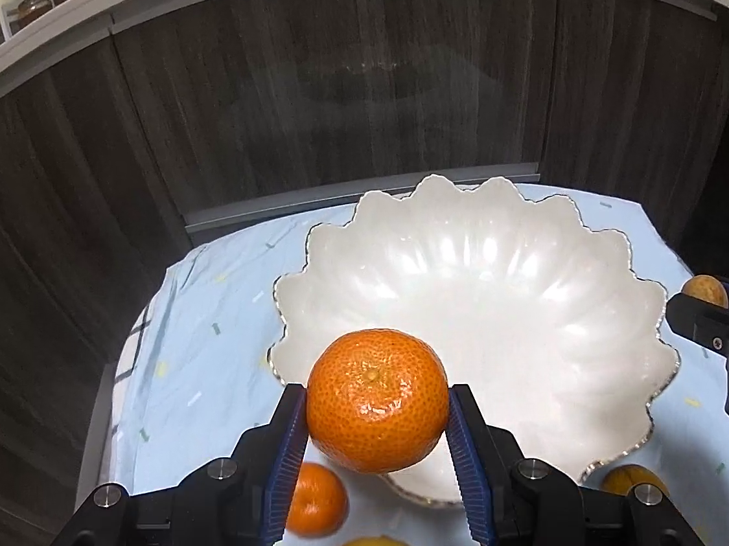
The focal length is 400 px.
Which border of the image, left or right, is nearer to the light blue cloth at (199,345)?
left

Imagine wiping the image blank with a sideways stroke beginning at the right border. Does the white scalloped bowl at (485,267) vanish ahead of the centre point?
yes

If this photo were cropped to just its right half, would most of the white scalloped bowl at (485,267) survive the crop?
yes

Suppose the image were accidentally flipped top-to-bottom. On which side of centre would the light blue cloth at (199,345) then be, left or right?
left

